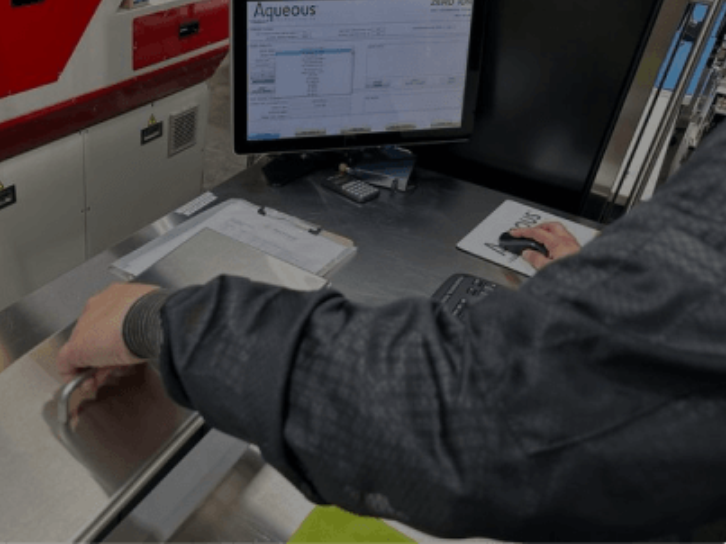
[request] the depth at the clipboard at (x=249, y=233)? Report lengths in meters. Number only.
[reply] 1.692
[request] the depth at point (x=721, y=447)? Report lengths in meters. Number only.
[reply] 0.884
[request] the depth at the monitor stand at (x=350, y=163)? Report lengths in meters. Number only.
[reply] 1.965
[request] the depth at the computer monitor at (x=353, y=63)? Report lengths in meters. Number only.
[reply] 1.764
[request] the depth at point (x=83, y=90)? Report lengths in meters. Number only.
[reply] 2.137
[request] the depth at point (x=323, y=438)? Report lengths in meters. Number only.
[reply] 0.950
